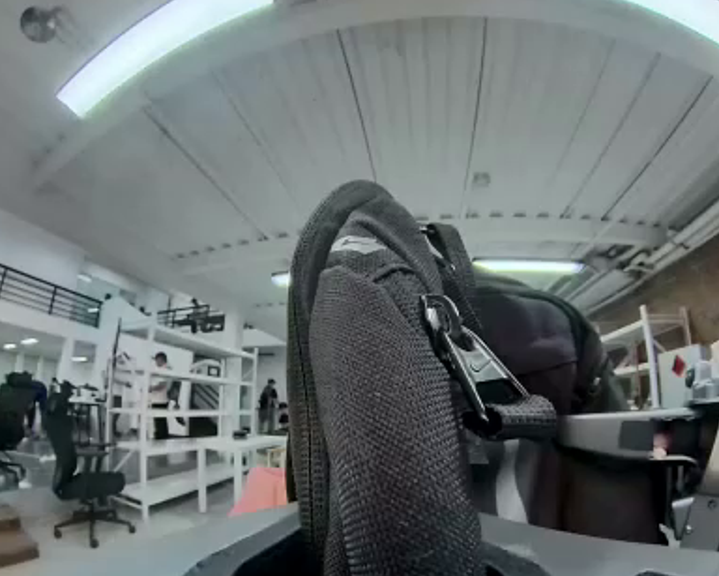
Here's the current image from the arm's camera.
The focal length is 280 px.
1. In this picture, how far from the camera is the spot at <105, 212>? Report lengths in m.
~2.24 m
2. Relative to the camera, is the spot at <205, 154> nearer than the spot at <581, 197>? Write 1 for yes and 0 for no.
1
3. the depth at the spot at <240, 257>? Report lengths in m.
~3.06 m
4. What is the Euclidean distance between the spot at <581, 197> and the spot at <205, 154>? Report lengths in m.
~3.06 m
